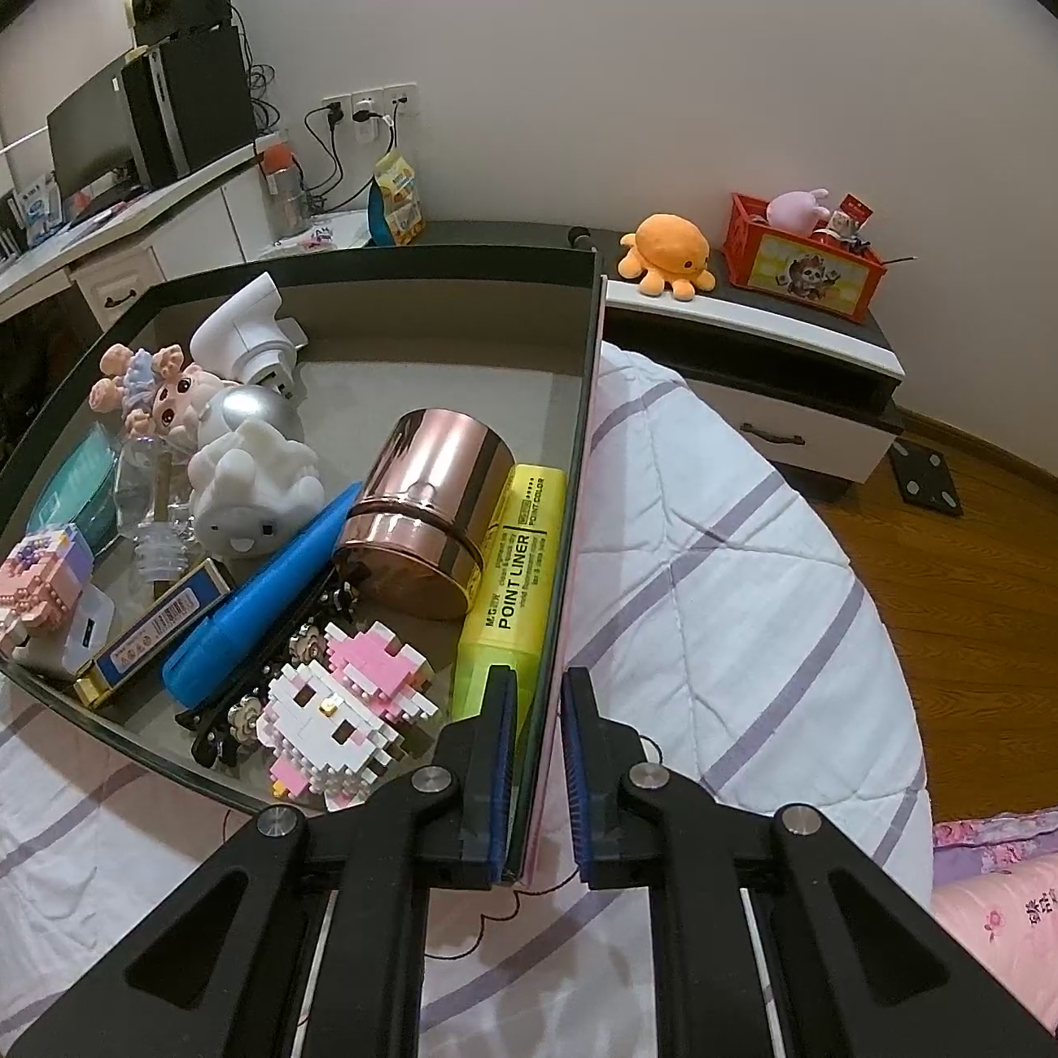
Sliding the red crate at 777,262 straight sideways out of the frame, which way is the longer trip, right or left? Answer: left
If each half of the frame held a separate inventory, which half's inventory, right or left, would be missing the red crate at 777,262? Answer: left
